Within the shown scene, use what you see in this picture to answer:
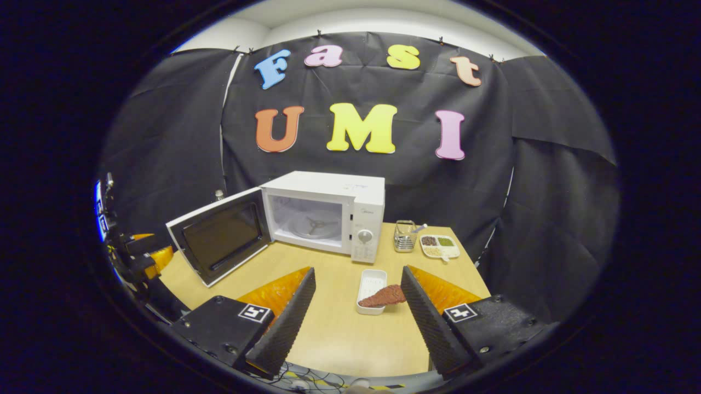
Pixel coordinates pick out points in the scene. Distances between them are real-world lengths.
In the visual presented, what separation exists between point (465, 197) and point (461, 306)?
987mm

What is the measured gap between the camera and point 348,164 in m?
0.916

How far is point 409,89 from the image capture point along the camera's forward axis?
733 mm

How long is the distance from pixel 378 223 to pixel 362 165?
0.507m

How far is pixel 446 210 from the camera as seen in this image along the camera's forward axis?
0.902m

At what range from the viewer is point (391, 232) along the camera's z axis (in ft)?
2.499

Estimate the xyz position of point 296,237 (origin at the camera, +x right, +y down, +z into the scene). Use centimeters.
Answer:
(-21.1, 14.9, 61.8)

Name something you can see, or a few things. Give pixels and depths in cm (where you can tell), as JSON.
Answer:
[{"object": "microwave", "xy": [326, 216]}, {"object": "white dish", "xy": [371, 283], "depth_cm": 44.4}, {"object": "wooden table", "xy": [339, 328], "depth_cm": 30.1}]

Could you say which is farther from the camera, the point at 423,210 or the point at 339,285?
the point at 423,210

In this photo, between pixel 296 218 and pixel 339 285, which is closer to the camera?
pixel 339 285

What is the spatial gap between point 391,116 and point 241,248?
3.104ft

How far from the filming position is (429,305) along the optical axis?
7.7cm

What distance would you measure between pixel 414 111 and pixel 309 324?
107.5 centimetres

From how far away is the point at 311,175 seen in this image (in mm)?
721

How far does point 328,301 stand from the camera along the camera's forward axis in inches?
15.09

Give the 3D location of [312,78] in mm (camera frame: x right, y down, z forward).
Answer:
(-235, -818, 761)

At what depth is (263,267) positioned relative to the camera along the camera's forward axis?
0.476 meters

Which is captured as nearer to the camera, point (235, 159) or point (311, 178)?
point (311, 178)
